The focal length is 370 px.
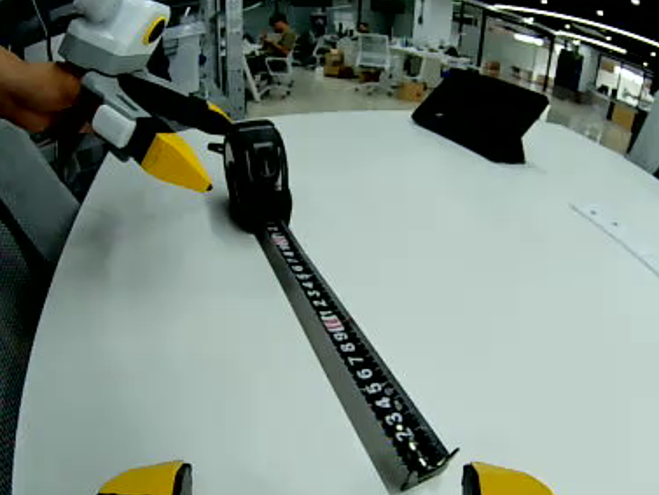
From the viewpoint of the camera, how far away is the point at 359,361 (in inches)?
7.21

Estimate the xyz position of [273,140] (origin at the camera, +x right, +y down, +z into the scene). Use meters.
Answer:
(-0.045, -0.086, 0.287)

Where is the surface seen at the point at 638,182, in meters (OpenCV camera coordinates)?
(0.658, -0.159, 0.579)

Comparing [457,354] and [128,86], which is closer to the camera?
[457,354]

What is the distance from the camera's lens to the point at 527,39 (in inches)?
174.85

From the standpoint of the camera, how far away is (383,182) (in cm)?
39.6

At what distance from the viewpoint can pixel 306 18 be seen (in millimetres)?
4832

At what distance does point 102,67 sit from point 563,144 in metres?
0.852

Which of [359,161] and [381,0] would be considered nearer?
[359,161]

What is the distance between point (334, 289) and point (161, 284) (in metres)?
0.121

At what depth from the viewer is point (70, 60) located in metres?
0.201

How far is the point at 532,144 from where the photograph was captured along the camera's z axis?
0.634 m

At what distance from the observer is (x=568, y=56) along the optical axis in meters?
4.180

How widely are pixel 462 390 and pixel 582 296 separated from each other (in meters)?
0.161

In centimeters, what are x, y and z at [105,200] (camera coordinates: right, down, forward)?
(-24.8, -5.8, 35.8)

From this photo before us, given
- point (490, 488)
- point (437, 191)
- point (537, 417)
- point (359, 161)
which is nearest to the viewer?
point (490, 488)

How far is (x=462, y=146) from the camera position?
1.800ft

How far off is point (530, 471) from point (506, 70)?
5.778 m

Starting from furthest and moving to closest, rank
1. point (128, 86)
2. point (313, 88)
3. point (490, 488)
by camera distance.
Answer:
point (313, 88), point (128, 86), point (490, 488)

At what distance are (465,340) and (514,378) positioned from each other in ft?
0.129

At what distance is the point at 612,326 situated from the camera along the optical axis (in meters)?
0.224

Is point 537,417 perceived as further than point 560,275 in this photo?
No

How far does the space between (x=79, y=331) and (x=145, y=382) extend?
0.233 feet
